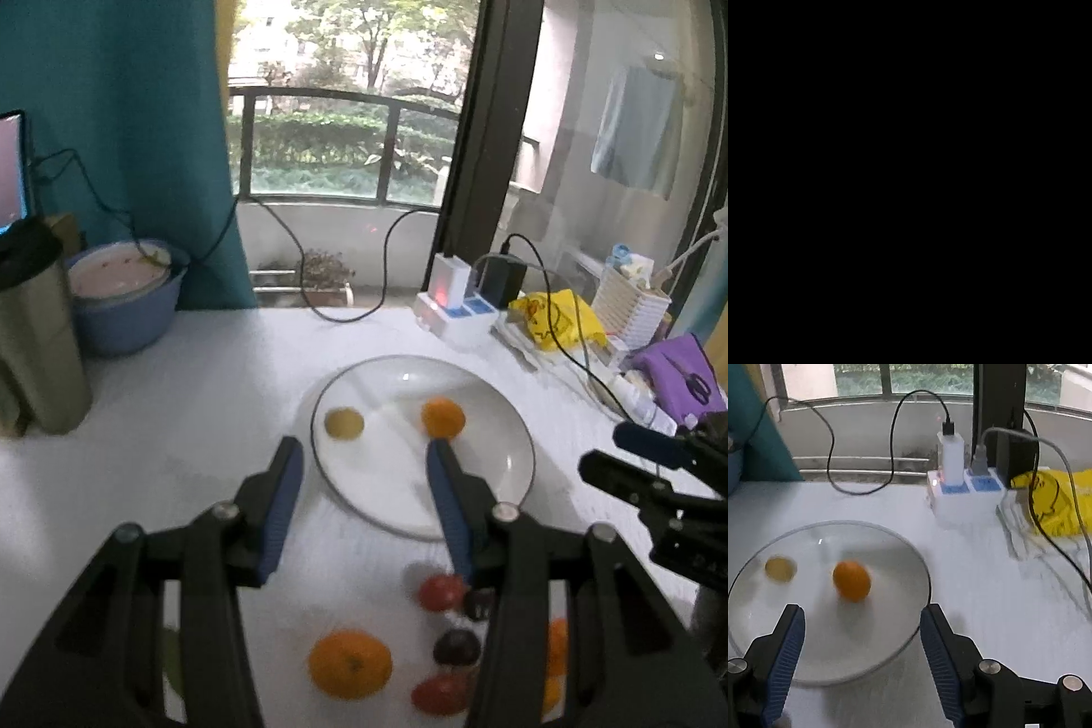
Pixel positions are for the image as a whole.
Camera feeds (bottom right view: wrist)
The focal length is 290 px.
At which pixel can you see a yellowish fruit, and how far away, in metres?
(780, 569), 0.252 metres

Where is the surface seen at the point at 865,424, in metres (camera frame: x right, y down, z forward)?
(-0.273, -0.785, 1.741)

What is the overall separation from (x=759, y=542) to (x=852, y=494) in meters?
0.144

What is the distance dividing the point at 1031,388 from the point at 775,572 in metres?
2.030

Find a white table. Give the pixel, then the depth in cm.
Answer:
[985,604], 25.0 cm

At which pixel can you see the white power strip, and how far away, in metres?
(965, 501), 0.343 metres

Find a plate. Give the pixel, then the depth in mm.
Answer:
(888, 641), 213 mm

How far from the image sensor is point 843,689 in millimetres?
192

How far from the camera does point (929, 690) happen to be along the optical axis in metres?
0.192

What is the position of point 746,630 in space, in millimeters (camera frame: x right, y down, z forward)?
(-133, 73, 209)

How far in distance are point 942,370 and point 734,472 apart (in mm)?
1630

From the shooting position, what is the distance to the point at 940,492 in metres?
0.346

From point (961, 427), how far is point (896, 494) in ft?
4.872

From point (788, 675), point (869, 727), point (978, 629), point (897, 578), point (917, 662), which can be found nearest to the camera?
point (788, 675)

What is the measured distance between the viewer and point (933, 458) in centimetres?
167.0

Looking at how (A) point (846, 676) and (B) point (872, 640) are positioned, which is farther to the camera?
(B) point (872, 640)

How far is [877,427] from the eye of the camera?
1748 mm

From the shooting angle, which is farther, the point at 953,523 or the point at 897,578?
the point at 953,523

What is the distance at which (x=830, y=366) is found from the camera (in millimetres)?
1585

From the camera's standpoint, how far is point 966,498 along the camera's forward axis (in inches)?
13.44

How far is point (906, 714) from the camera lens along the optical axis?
17.8 cm

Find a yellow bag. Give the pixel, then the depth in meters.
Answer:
[1082,502], 0.256 meters
